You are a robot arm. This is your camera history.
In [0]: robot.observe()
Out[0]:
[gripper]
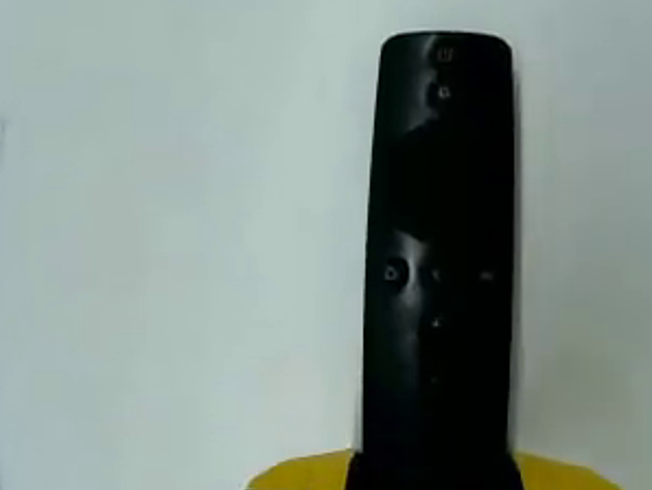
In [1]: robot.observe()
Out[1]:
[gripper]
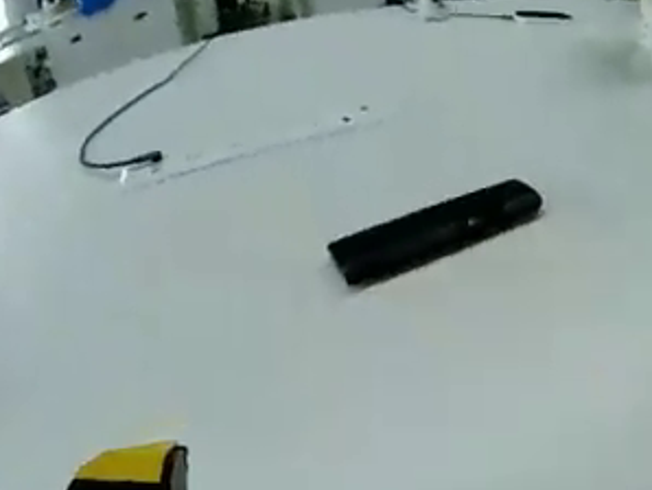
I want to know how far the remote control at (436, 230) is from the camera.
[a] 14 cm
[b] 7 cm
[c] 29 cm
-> c
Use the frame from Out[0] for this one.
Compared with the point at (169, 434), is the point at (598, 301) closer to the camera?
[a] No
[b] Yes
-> b
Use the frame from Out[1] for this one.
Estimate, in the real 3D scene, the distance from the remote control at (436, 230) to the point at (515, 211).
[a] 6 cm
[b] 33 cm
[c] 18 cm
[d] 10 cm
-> a
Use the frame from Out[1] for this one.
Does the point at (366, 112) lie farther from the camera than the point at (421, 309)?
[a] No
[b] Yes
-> b
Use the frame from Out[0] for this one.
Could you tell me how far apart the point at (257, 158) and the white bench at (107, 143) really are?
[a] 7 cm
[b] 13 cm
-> a
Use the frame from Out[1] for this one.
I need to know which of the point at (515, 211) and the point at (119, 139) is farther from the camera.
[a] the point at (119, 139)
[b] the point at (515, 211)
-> a
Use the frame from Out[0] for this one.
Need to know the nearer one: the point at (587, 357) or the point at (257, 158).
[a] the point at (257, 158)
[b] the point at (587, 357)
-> b
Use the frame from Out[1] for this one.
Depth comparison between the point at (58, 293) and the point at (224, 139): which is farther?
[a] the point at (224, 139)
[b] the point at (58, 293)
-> a
